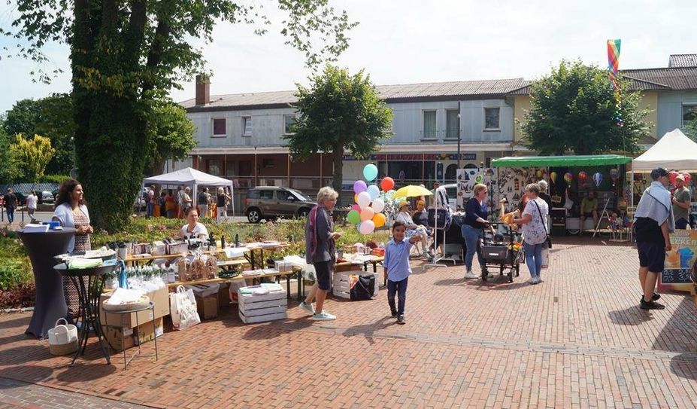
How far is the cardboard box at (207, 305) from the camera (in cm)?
795.1
